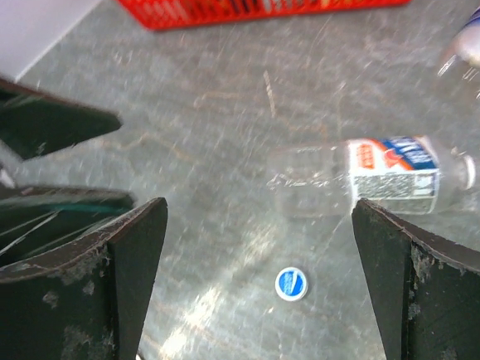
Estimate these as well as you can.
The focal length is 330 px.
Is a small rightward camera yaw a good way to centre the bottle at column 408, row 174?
Yes

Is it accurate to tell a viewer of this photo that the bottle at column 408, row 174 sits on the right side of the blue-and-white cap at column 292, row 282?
Yes

